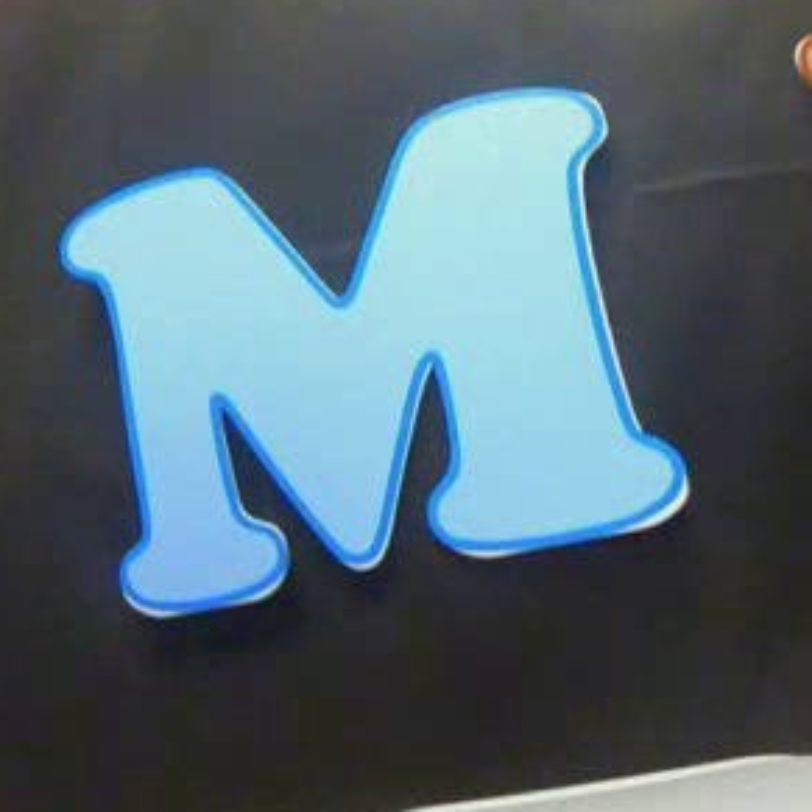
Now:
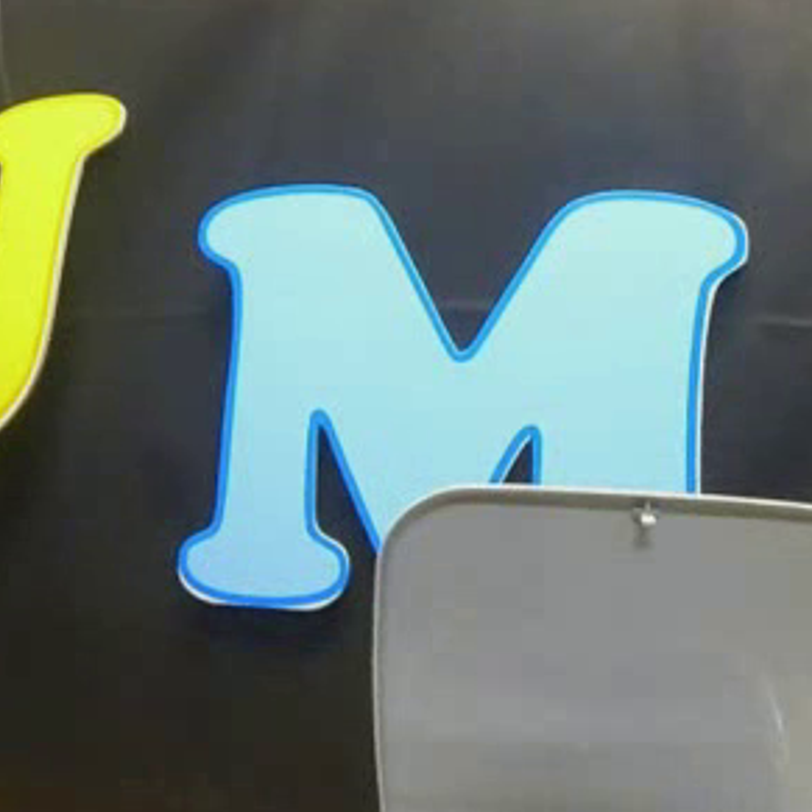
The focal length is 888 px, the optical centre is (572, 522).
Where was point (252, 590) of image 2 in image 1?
[199, 593]
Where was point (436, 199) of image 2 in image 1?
[282, 159]
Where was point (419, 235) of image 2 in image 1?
[273, 198]
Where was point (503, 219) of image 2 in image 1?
[352, 160]
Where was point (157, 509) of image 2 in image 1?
[91, 535]
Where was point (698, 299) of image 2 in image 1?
[568, 184]
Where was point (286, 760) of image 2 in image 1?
[282, 762]
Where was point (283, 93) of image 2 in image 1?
[113, 102]
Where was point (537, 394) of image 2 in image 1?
[428, 320]
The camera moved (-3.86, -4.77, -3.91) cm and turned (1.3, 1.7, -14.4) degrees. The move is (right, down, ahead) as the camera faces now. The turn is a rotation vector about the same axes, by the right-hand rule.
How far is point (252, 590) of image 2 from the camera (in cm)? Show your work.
Match in image 1: (199, 593)
Lens distortion: too large to triangulate
Depth by eye ≈ 52.0 cm
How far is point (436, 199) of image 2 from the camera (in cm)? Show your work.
Match in image 1: (282, 159)
Lens distortion: too large to triangulate
Depth by eye ≈ 50.8 cm
